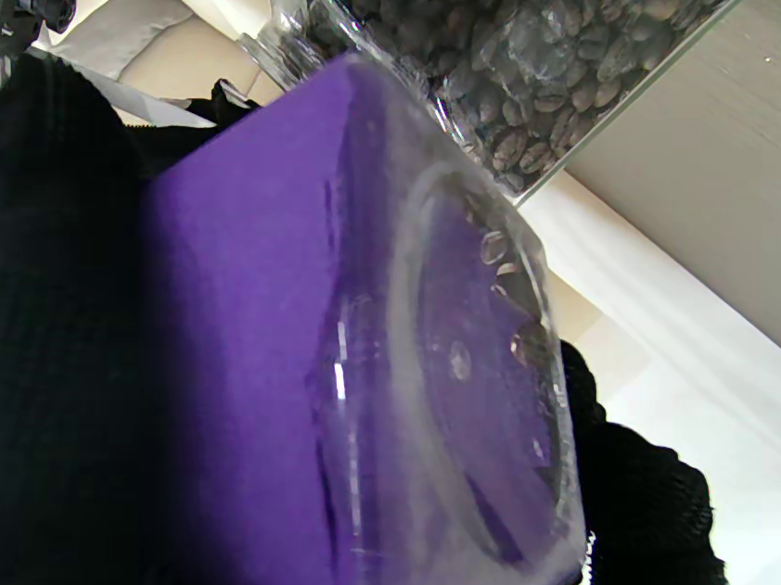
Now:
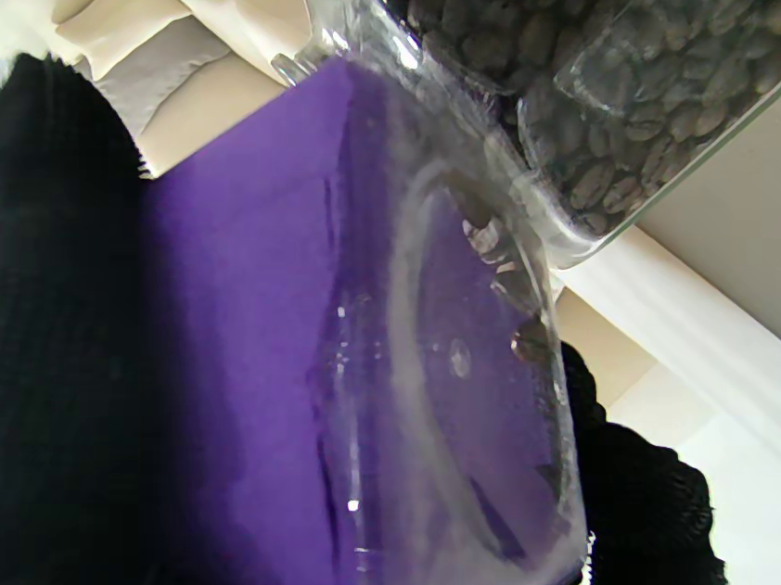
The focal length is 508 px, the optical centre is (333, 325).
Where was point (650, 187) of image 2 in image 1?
[559, 150]
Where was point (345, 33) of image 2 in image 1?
[300, 18]
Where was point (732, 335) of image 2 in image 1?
[667, 286]
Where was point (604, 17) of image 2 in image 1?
[511, 9]
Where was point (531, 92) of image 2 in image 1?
[454, 72]
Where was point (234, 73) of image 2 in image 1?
[197, 37]
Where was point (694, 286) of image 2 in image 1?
[635, 242]
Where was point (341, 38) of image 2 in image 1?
[297, 22]
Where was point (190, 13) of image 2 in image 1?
out of view
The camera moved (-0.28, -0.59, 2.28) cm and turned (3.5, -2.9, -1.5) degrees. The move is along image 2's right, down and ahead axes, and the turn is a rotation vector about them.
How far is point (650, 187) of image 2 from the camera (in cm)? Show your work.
In image 1: (559, 150)
Lens distortion: small
Corrected for the turn = (559, 150) rotated by (-3.5, 2.9, 1.5) degrees = (590, 187)
Parallax in x = 590 - 650 = -60 px
Pixels from centre = 590 - 333 = 257 px
Depth = (focal length * move right - pixels from centre * move ahead) / parallax = (508 * (-0.28) - 257 * 2.28) / (-60) = (-142.24 - 585.96) / (-60) = -728.2 / (-60) = 12.1 cm
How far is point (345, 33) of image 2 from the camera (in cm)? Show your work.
In image 1: (300, 18)
Lens distortion: small
Corrected for the turn = (300, 18) rotated by (-3.5, 2.9, 1.5) degrees = (334, 59)
Parallax in y = 59 - 33 = 26 px
Pixels from centre = 59 - 325 = -266 px
Depth = (focal length * move down - pixels from centre * move ahead) / parallax = (508 * (-0.59) - (-266) * 2.28) / 26 = (-299.72 - (-606.48)) / 26 = 306.76 / 26 = 11.8 cm
